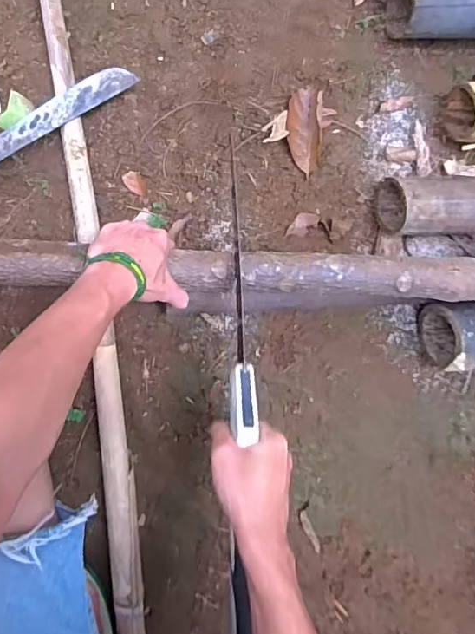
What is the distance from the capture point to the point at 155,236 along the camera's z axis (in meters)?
0.544

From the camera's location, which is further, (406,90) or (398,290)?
(406,90)

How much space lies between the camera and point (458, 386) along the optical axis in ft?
2.498

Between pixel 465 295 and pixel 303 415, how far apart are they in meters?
0.248

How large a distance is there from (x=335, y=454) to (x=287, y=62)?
0.526m

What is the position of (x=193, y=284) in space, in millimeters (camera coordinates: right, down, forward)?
(-56, -46, 581)

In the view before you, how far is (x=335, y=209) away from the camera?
705 millimetres

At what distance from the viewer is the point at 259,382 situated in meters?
0.703

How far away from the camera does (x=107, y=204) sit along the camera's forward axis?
0.628 metres

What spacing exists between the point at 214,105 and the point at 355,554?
24.10 inches

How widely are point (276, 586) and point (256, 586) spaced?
1.8 centimetres

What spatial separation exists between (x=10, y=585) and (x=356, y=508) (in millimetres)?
465

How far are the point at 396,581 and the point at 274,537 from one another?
0.346 meters

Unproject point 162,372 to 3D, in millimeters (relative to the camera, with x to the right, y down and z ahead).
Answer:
(-105, 62, 671)

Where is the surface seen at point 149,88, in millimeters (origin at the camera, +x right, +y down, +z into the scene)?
(-120, -318, 613)

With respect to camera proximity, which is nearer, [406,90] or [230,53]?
[230,53]

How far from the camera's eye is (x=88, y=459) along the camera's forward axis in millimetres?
672

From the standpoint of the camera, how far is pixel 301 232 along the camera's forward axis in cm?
69.4

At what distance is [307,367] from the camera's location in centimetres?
71.9

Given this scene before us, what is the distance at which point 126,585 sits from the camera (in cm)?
66.3
